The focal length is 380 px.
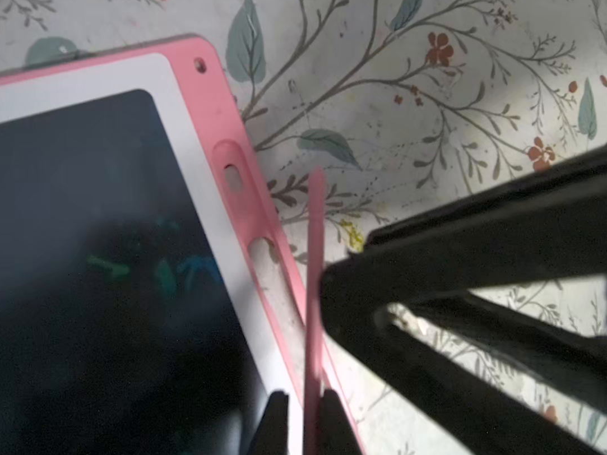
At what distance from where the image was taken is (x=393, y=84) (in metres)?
0.15

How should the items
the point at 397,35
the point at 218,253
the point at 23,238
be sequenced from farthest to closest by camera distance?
the point at 397,35, the point at 218,253, the point at 23,238

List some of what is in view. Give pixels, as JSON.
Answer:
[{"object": "thin pink stylus", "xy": [315, 268]}]

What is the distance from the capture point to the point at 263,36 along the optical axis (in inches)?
5.04

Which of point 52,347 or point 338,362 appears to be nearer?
point 52,347

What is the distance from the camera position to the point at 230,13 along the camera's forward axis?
0.405 feet

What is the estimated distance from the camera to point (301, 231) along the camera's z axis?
5.22 inches

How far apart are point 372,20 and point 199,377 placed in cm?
13.7

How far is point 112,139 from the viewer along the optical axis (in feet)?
0.34

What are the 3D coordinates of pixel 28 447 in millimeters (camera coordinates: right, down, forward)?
(-67, 50, 96)

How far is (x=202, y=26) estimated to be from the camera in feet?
0.39

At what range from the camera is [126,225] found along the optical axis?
0.348 feet

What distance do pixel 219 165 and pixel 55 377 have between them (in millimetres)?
68

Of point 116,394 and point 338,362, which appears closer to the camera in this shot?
point 116,394

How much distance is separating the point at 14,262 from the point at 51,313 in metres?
0.01

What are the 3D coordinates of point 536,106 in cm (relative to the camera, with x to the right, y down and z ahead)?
(11.7, -5.7, 18.6)

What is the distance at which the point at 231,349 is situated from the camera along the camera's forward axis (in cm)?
11.7

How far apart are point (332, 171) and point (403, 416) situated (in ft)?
0.29
